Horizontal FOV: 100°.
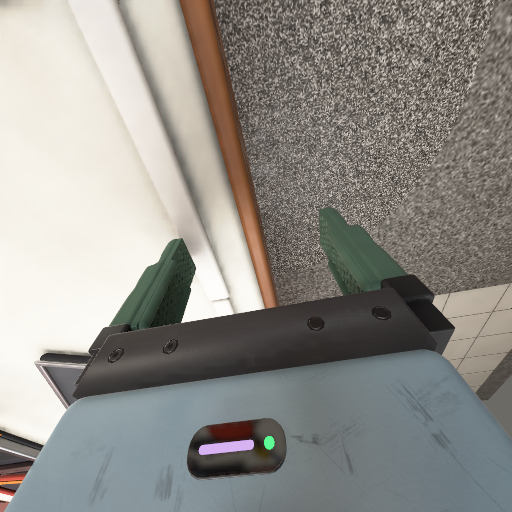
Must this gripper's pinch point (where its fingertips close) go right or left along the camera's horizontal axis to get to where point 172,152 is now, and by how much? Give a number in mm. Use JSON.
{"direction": "left", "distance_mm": 49}

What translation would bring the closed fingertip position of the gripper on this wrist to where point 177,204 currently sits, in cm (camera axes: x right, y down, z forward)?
(-5.2, -2.5, -0.5)

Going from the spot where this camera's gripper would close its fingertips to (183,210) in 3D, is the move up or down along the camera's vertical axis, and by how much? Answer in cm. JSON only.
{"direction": "up", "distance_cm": 2.1}

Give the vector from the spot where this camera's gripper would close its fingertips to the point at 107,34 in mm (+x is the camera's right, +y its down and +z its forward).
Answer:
(-68, -93, -53)

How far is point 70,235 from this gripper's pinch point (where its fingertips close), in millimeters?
144

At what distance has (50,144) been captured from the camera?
0.132 m

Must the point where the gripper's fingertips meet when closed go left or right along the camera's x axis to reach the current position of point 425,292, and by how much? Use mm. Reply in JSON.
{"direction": "right", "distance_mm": 58}

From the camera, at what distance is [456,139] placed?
806mm

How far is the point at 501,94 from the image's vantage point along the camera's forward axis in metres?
0.732

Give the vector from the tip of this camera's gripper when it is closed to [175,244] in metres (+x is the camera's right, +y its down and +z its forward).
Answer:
(-0.052, 0.003, -0.010)

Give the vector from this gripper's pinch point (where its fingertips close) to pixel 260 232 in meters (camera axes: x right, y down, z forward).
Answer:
(0.006, -0.008, 0.022)

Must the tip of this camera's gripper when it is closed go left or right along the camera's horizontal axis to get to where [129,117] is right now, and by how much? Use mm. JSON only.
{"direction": "left", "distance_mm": 68}

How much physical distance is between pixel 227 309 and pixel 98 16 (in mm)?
201

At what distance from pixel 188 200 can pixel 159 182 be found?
2.1 centimetres

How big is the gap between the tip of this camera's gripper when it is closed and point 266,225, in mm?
845

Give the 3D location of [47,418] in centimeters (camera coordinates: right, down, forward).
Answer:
(-35.1, 27.4, 35.9)

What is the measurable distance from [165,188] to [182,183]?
1.2 cm

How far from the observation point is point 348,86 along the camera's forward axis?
70.7 cm

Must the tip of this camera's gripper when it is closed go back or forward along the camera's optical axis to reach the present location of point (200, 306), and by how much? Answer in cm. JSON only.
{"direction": "forward", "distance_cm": 6.4}

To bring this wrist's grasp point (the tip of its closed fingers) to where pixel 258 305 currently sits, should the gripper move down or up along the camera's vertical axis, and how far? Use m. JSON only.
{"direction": "down", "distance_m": 0.062}
